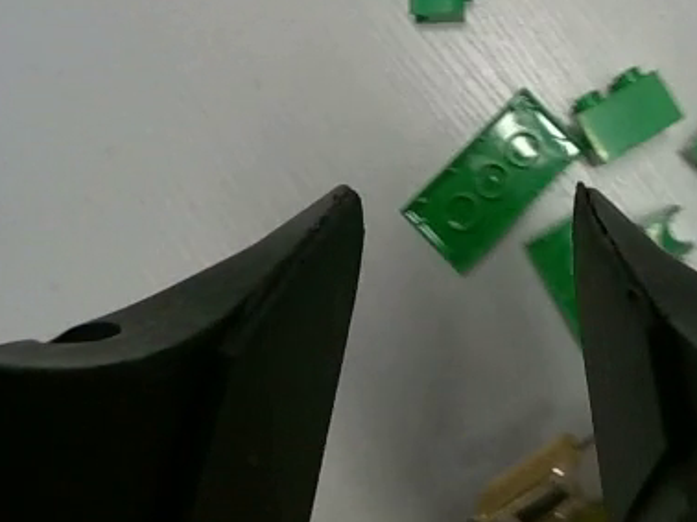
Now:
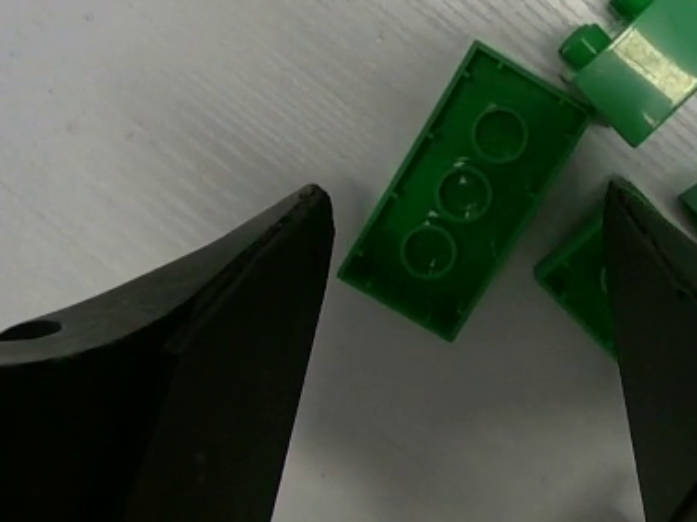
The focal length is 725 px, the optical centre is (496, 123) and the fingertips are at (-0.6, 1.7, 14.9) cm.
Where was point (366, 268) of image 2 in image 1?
[421, 211]
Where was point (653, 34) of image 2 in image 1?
[626, 101]
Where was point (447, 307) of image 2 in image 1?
[464, 253]
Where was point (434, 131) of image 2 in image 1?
[483, 136]
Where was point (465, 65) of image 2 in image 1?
[511, 101]
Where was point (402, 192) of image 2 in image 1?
[455, 168]
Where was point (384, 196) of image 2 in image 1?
[443, 168]
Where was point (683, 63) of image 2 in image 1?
[639, 122]
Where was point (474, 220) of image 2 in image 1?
[494, 197]
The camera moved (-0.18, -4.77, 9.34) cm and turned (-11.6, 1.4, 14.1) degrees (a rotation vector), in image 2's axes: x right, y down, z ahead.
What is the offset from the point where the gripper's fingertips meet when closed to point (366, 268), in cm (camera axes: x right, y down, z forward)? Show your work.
In image 1: (421, 211)
Lens distortion: small
With the camera's turn undone = (421, 211) rotated by (11.6, -1.4, -14.1) degrees = (409, 83)
Shift in y = 83 - 268 = -185 px
Pixels from centre = 83 - 123 = -40 px
Depth = (focal length * move down - pixels from centre * move ahead) / shift = (725 * (-4.77) - (-40) * 9.34) / (-185) = (-3458.25 - (-373.6)) / (-185) = -3084.65 / (-185) = 16.7 cm
Right of the camera = (x - centre x) * depth / focal length = (366 - 496) * 16.7 / 725 = -3.0 cm
Down from the camera = (y - centre y) * depth / focal length = (268 - 123) * 16.7 / 725 = 3.3 cm
From the fingertips = (right, down, depth) - fingertips = (-3.0, 3.3, 16.7) - (-0.6, 1.7, 14.9) = (-2.4, 1.6, 1.8) cm
Is that point where the fingertips would close? no
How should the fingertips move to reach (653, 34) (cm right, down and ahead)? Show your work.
In image 1: (626, 101)
Lens distortion: small
With the camera's turn undone = (626, 101) rotated by (11.6, -1.4, -14.1) degrees = (584, -77)
Shift in y = -77 - 34 = -111 px
Pixels from centre = -77 - 123 = -200 px
Depth = (focal length * move down - pixels from centre * move ahead) / shift = (725 * (-4.77) - (-200) * 9.34) / (-111) = (-3458.25 - (-1868)) / (-111) = -1590.25 / (-111) = 14.3 cm
Right of the camera = (x - centre x) * depth / focal length = (653 - 496) * 14.3 / 725 = 3.1 cm
Down from the camera = (y - centre y) * depth / focal length = (34 - 123) * 14.3 / 725 = -1.8 cm
From the fingertips = (right, down, depth) - fingertips = (3.1, -1.8, 14.3) - (-0.6, 1.7, 14.9) = (3.7, -3.5, -0.6) cm
Is that point where the fingertips would close? no
